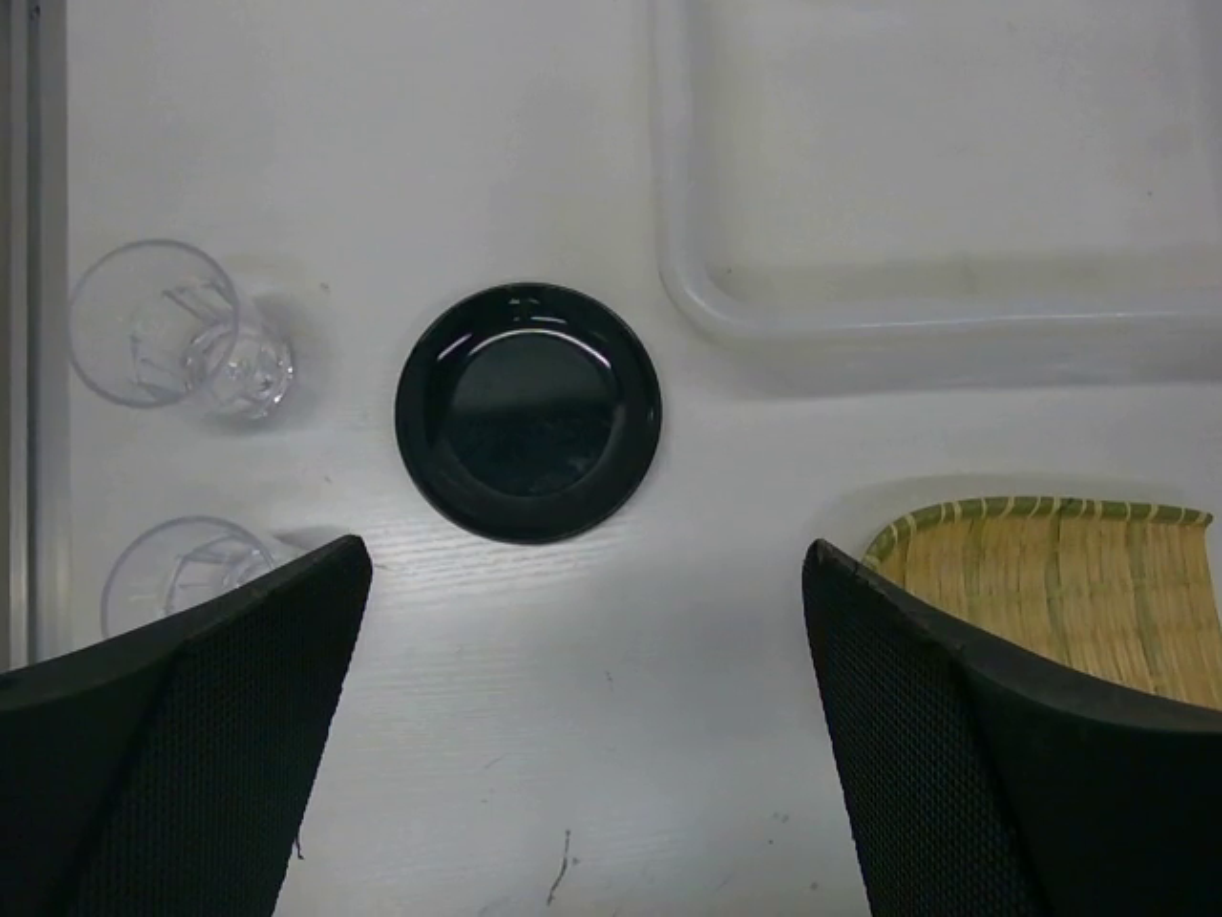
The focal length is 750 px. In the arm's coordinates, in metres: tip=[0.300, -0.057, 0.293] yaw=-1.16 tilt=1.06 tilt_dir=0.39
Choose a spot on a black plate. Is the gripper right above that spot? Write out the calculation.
Black plate: at (527, 405)
Going straight down, the gripper lands at: (588, 580)
Gap right in the picture ≈ -0.035 m
Gap up in the picture ≈ 0.099 m
Picture right, in the arm's axes = (cos(yaw), sin(yaw)) = (cos(-1.16), sin(-1.16)) = (0.399, -0.917)
Picture up, in the arm's axes = (-sin(yaw), cos(yaw)) = (0.917, 0.399)
Move = gap right × picture right + gap up × picture up = -0.035 × (0.399, -0.917) + 0.099 × (0.917, 0.399) = (0.077, 0.072) m
Goal = tip + move = (0.300, -0.057) + (0.077, 0.072) = (0.377, 0.015) m
Length of the move = √(0.077² + 0.072²) = 0.105 m
Lined up (within 0.02 m)? 0.105 ≥ 0.02, so no
